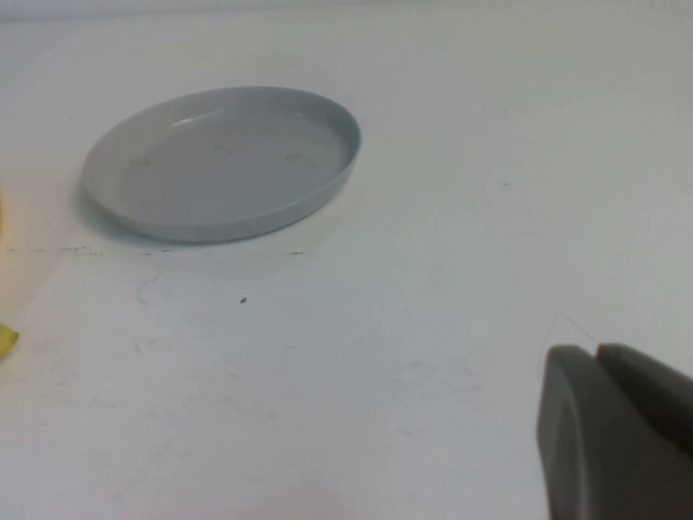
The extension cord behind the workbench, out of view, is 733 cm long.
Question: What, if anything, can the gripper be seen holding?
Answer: The gripper isn't visibly holding anything.

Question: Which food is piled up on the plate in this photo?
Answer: No food is on the plate, as it is empty.

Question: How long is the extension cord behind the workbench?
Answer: The extension cord is 733 cm long.

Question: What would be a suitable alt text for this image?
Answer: A round grey plate sits on a scuffed white tabletop, with dark gripper fingers at the lower right.

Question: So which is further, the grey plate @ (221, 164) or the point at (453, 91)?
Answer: point at (453, 91)

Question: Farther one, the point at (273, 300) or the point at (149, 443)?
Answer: point at (273, 300)

